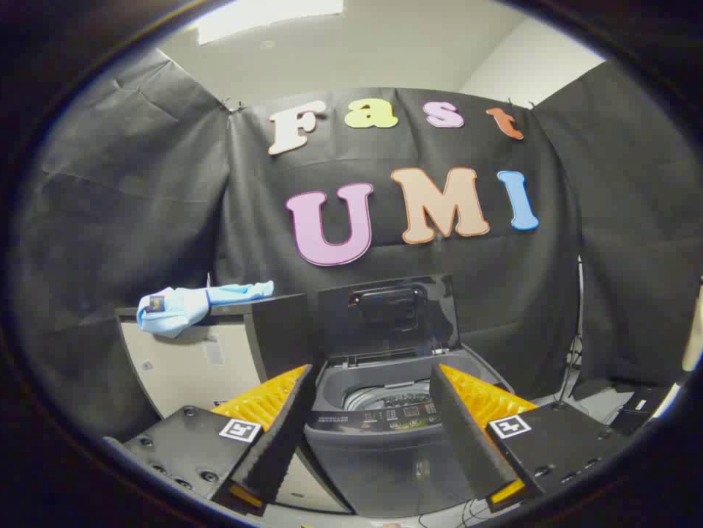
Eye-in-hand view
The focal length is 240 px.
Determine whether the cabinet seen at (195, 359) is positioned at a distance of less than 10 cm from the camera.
no

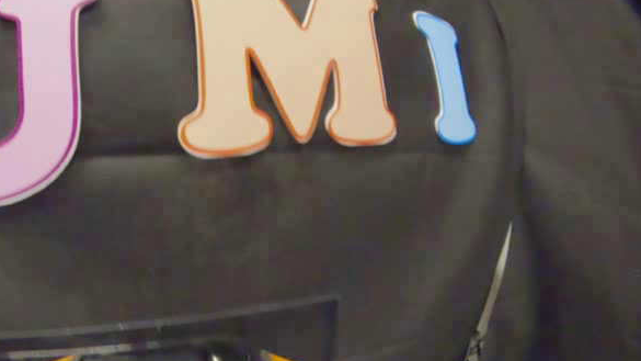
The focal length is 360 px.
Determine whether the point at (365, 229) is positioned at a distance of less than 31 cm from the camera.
no

